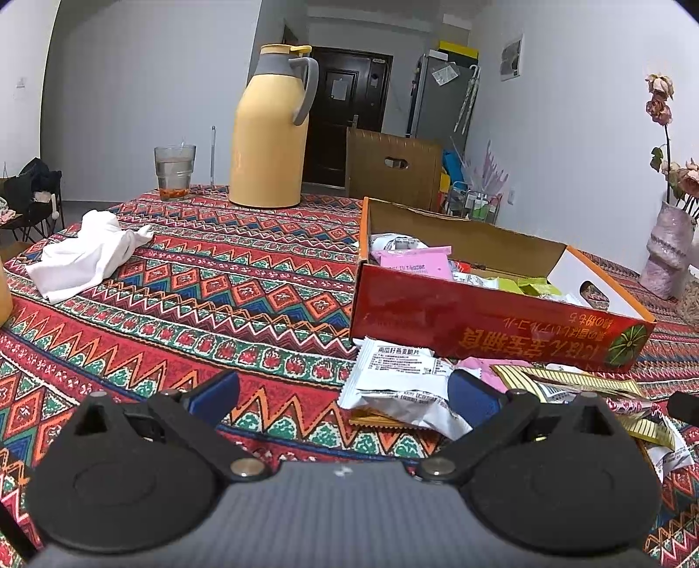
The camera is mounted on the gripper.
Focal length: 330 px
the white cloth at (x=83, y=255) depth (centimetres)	25.7
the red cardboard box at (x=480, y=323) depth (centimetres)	23.3
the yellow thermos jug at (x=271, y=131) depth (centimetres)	49.9
